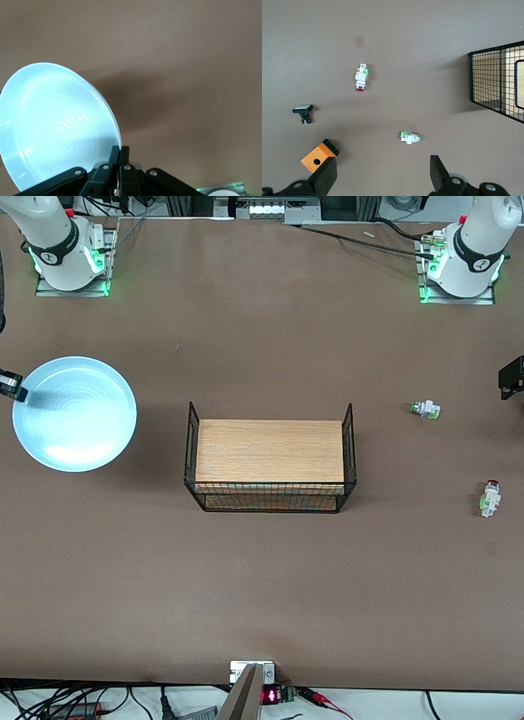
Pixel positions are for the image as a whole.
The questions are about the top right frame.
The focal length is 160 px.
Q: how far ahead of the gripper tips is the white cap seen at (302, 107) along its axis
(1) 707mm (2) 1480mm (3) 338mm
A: (3)
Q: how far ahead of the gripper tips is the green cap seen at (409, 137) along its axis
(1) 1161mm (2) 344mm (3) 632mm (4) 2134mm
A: (2)
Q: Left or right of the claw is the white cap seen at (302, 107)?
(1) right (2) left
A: (2)
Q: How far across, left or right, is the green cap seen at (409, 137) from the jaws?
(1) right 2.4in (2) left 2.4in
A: (1)
